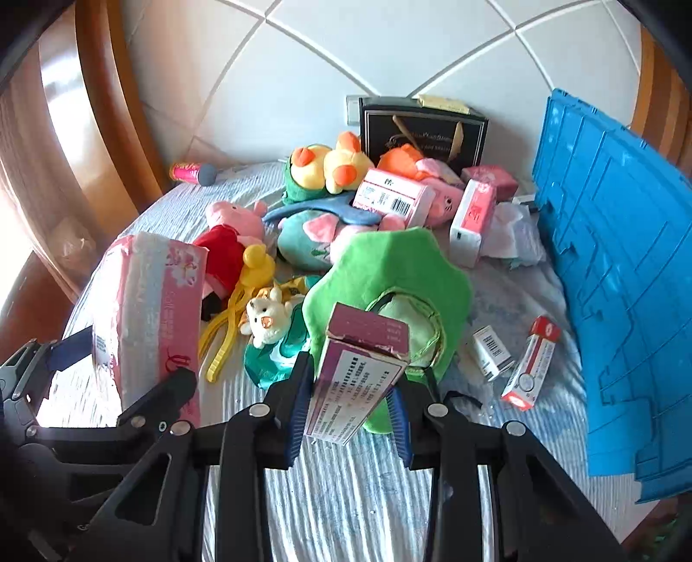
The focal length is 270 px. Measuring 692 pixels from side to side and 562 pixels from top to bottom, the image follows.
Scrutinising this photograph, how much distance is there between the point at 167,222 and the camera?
0.543 m

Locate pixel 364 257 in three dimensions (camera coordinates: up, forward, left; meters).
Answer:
(0.035, 0.257, -0.018)

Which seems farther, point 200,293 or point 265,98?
point 265,98

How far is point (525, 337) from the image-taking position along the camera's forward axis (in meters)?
0.316

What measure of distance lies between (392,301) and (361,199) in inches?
9.32

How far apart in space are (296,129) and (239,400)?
66.0cm

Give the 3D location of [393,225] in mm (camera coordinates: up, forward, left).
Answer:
(93, 357, -66)

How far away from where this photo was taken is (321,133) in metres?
0.620

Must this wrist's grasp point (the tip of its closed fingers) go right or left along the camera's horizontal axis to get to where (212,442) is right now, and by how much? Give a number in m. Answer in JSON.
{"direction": "left", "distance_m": 0.042}

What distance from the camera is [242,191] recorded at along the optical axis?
1.926ft

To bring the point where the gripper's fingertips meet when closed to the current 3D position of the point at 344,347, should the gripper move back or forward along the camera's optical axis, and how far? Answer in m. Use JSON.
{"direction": "back", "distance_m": 0.044}

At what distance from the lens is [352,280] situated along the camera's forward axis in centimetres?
26.0

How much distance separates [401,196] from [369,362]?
353 mm

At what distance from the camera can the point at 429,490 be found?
215mm

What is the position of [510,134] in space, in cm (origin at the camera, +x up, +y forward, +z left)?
(42.5, 51.8, -44.3)

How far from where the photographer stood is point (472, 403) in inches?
10.67

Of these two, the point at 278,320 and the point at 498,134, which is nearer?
the point at 278,320

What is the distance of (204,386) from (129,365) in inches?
9.41

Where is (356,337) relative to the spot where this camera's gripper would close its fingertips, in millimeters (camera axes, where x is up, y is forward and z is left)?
(22, -43, -2)

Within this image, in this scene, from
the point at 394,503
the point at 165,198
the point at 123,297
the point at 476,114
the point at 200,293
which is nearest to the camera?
the point at 123,297

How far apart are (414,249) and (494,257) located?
226 millimetres

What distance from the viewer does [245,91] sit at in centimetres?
51.8

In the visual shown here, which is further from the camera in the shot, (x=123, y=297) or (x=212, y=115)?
(x=212, y=115)

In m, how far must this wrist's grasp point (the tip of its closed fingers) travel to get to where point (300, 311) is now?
0.194

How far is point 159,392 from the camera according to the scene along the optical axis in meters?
0.091

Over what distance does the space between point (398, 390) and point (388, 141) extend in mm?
545

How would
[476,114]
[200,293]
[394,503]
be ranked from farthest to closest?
[476,114] > [394,503] > [200,293]
